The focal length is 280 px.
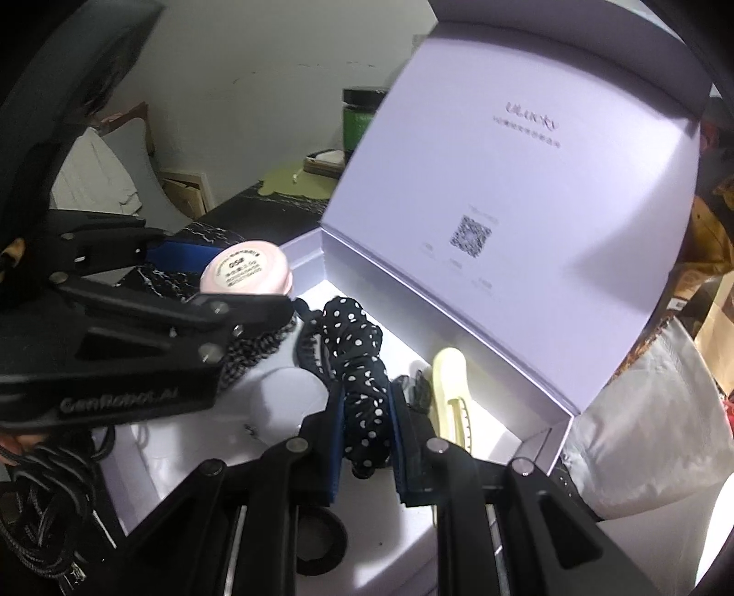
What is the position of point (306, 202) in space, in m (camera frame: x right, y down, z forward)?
(-0.080, -0.157, 0.358)

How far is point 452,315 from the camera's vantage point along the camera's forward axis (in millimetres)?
160

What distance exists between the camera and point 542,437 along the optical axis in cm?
13.7

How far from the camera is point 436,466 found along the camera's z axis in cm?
7.0

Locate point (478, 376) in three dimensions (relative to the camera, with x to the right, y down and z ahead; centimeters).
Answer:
(7.2, 3.8, 16.7)

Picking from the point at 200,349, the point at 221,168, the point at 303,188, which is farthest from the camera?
the point at 221,168

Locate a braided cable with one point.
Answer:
[41,518]

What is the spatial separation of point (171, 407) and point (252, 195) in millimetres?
404

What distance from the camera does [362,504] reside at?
0.140 metres

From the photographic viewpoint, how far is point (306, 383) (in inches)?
5.93

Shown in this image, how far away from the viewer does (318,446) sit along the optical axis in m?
0.078

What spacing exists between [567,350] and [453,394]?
0.070 metres

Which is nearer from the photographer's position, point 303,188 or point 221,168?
point 303,188

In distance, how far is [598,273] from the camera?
4.16 inches

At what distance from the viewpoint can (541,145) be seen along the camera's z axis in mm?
114

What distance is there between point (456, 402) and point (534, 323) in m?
0.062

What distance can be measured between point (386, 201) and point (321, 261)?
0.270ft

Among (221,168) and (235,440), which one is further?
(221,168)
